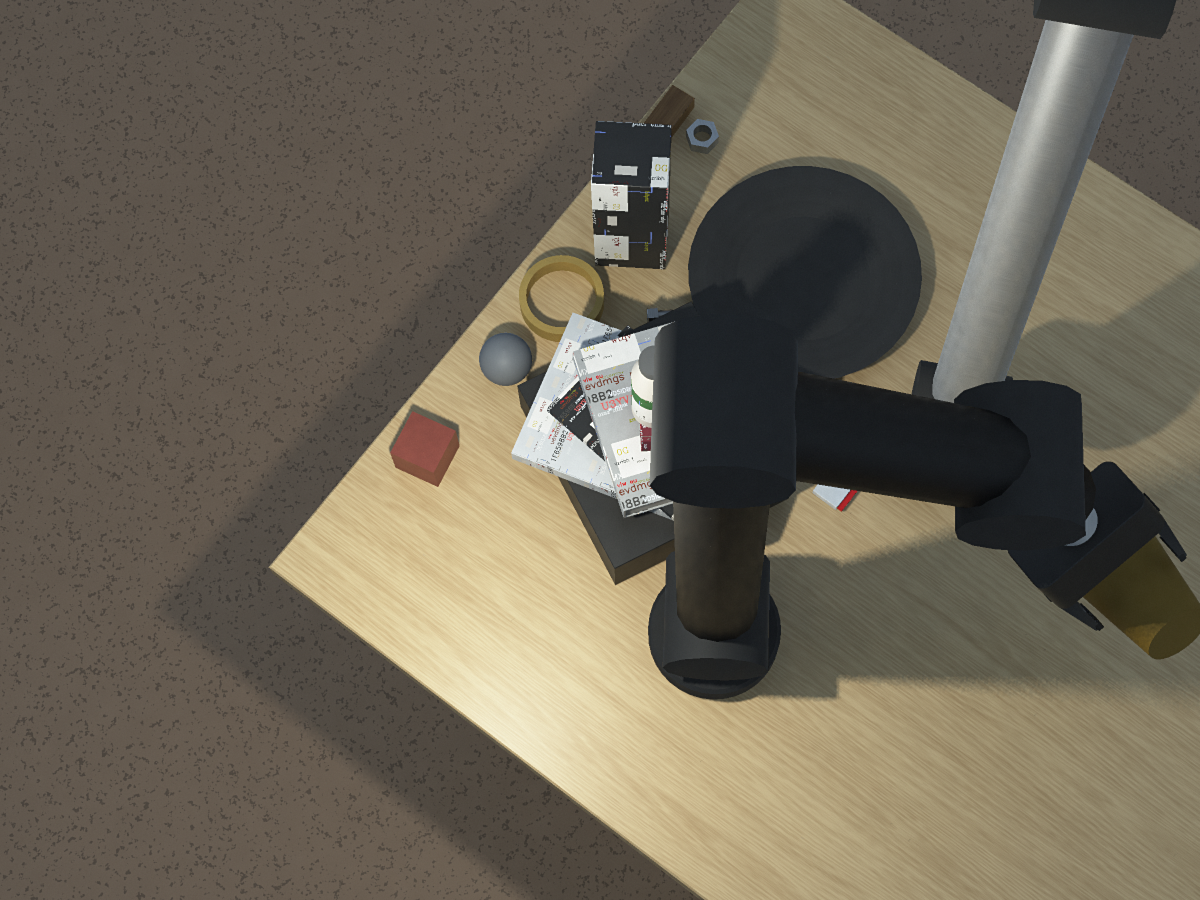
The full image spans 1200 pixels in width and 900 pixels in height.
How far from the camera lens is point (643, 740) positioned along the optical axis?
2138 mm

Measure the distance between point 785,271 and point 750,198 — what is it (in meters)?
0.091

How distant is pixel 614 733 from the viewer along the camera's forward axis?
214.1 cm

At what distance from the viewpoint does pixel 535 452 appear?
2.143 metres

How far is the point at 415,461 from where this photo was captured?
85.88 inches

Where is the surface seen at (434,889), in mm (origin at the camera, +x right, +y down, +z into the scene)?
(-227, 603, 2881)

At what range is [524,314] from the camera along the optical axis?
2259 millimetres

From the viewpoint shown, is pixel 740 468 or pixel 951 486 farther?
pixel 951 486

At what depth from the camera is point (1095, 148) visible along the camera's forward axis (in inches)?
126.31

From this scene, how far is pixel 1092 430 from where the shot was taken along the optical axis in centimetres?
223.2

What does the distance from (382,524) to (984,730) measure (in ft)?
2.161

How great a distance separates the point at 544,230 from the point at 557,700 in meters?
1.188

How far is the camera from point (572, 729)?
7.030 ft

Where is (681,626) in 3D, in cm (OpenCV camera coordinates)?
(7.9, 17.1, 203.9)

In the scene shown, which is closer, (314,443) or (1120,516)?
(1120,516)

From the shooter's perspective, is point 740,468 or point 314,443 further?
point 314,443

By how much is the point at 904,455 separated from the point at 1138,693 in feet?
2.330
